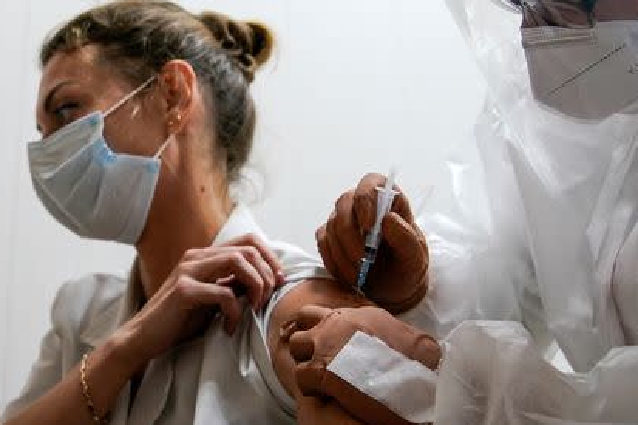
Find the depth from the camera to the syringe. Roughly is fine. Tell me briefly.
The syringe is at a depth of 932 mm.

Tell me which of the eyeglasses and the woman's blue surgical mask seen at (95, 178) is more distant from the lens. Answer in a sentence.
Comparing the woman's blue surgical mask seen at (95, 178) and the eyeglasses, the more distant object is the woman's blue surgical mask.

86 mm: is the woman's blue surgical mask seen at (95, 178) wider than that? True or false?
true

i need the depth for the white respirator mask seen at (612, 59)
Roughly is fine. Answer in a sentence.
In camera coordinates, the white respirator mask seen at (612, 59) has a depth of 843 mm.

